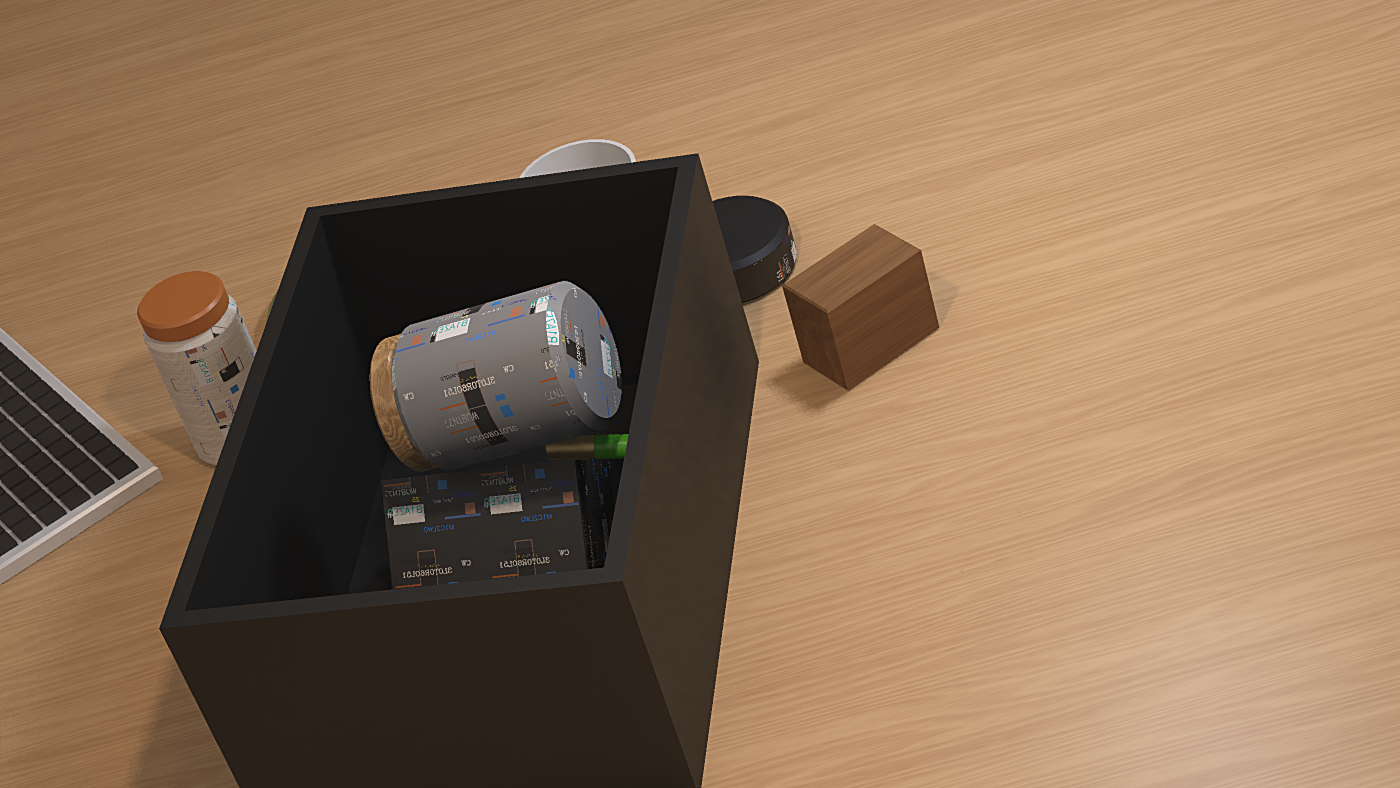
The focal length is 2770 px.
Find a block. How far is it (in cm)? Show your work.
Location: (861, 306)
Edges: (799, 348), (924, 264)
Apparent size = sqrt((924 - 799)^2 + (348 - 264)^2) = 151 px
Actual size ≈ 9.7 cm
Depth = focal length * actual size / apparent size = 2770 * 9.7 / 151 = 177.9 cm
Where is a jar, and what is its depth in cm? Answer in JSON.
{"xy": [198, 353], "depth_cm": 180.8}
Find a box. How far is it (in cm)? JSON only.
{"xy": [498, 522], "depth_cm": 164.2}
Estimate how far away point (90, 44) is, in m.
2.383
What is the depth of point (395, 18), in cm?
229.1
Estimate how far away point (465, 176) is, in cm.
208.2
